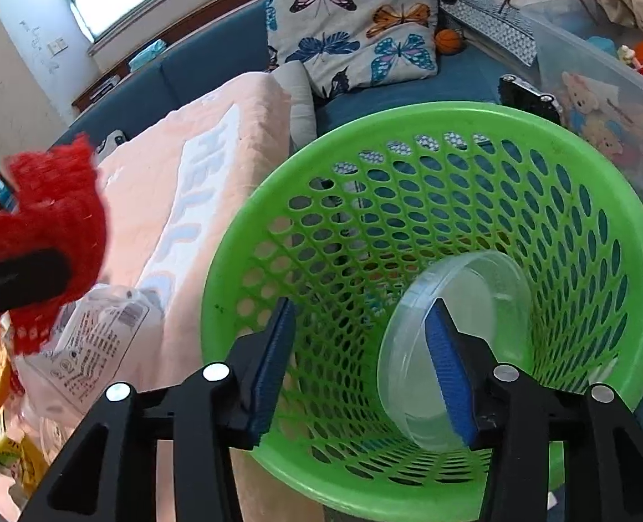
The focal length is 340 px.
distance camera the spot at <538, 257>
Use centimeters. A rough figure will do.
Approx. 25 cm.
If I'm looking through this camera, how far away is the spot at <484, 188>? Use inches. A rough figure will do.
Approx. 10 in.
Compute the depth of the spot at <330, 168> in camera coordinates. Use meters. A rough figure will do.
Approx. 0.26 m.
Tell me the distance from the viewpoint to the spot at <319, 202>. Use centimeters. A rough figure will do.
Approx. 27 cm.
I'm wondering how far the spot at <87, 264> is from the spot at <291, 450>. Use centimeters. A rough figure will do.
Approx. 12 cm.
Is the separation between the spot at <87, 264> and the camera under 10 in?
Yes.
